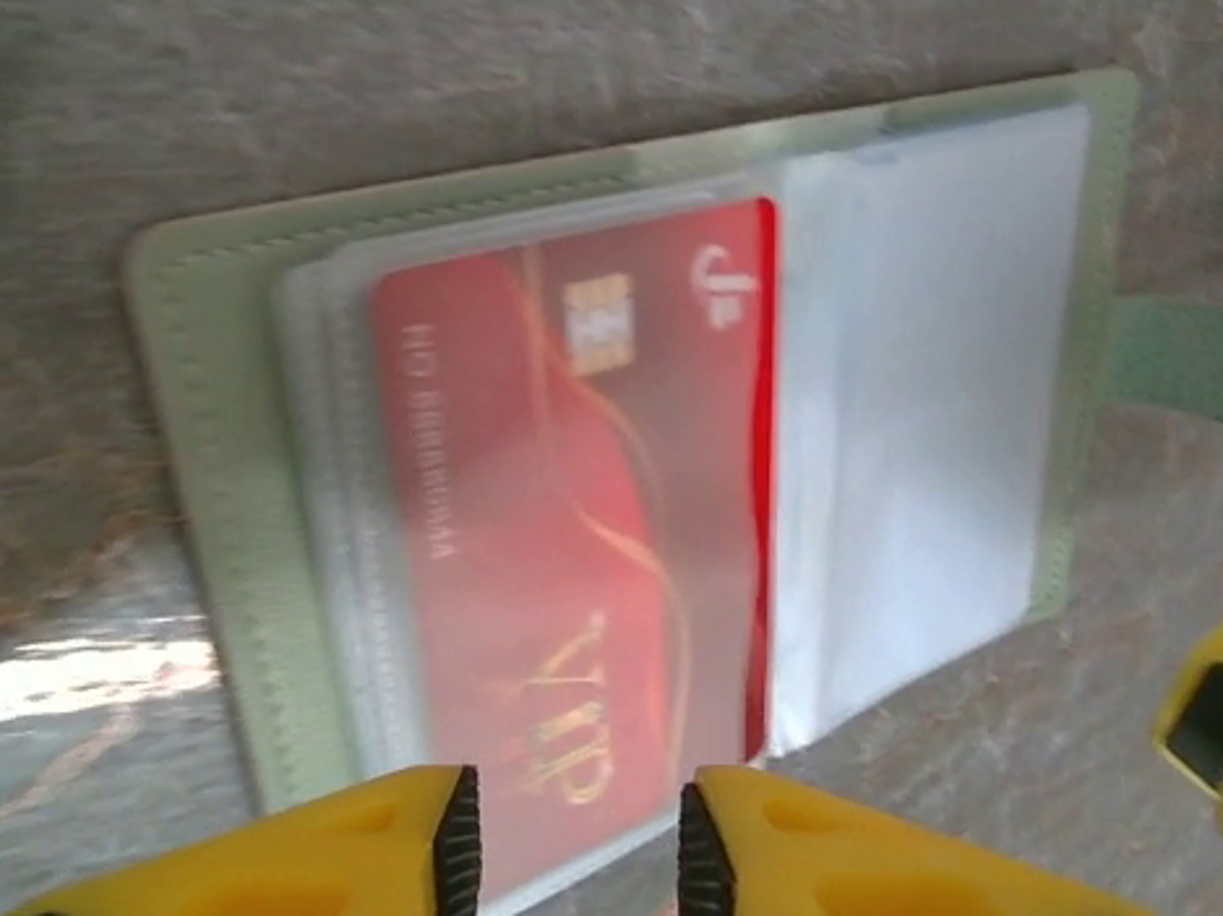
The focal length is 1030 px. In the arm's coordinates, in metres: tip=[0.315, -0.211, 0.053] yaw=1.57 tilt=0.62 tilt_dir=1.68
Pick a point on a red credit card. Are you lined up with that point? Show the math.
Red credit card: pixel (580, 484)
Where the gripper would land if lowered straight down: (389, 620)
Offset right in the picture ≈ 0.026 m
Offset up in the picture ≈ 0.012 m
Picture right, in the arm's axes = (cos(yaw), sin(yaw)) = (cos(1.57), sin(1.57)) = (0.001, 1.000)
Picture up, in the arm's axes = (-sin(yaw), cos(yaw)) = (-1.000, 0.001)
Move = offset right × picture right + offset up × picture up = 0.026 × (0.001, 1.000) + 0.012 × (-1.000, 0.001) = (-0.012, 0.026) m
Target = tip + move = (0.315, -0.211) + (-0.012, 0.026) = (0.303, -0.185) m
Distance to move = √((-0.012)² + 0.026²) = 0.029 m
Lined up (within 0.02 m)? 0.029 ≥ 0.02, so no
